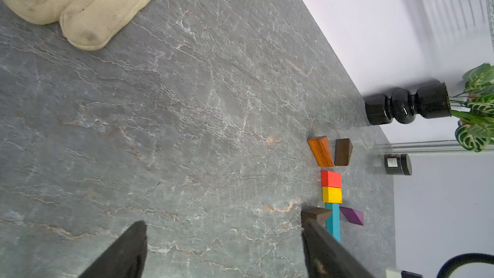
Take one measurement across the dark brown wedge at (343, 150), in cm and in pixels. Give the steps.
True size ≈ 6.2 cm
Edges: (342, 166), (344, 138)
Size in the image = √((344 - 342)² + (166 - 138)²) = 28 px
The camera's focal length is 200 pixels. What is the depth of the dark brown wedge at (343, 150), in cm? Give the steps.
Distance from the camera = focal length × true size / size in the image = 200 × 6.2 / 28 = 44.3 cm
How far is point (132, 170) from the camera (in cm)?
19.4
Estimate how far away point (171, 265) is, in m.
0.204
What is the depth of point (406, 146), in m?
0.769
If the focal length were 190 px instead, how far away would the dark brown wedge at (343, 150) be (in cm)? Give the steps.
Distance from the camera = focal length × true size / size in the image = 190 × 6.2 / 28 = 42.1 cm
